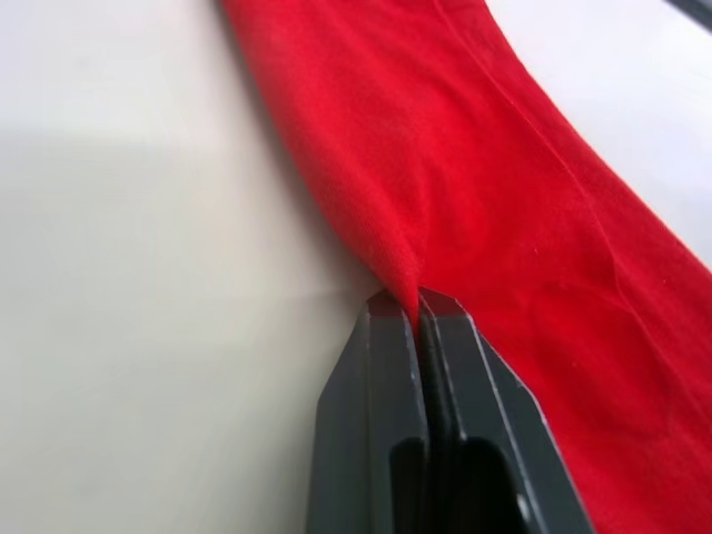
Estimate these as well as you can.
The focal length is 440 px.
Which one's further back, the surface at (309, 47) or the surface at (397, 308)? the surface at (309, 47)
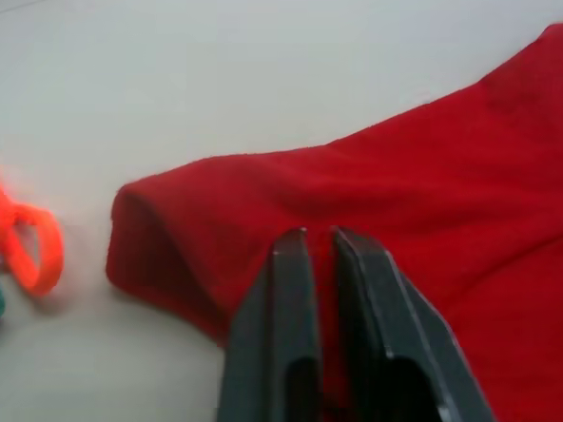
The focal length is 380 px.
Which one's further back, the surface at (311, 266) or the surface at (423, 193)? the surface at (423, 193)
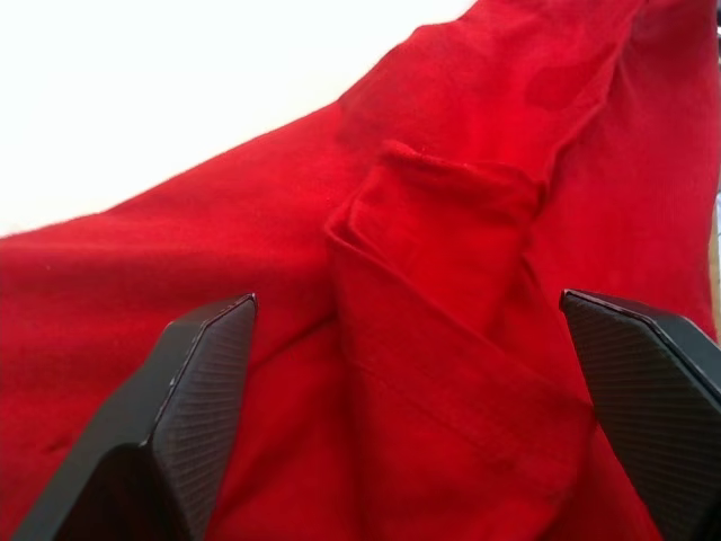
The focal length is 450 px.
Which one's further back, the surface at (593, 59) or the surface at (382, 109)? the surface at (593, 59)
